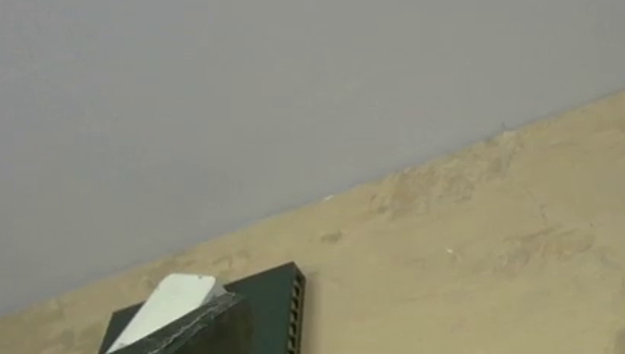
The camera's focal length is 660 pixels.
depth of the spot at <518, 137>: 64.8 centimeters
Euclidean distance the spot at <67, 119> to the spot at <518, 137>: 43.9 centimeters
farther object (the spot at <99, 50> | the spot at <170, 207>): The spot at <170, 207>
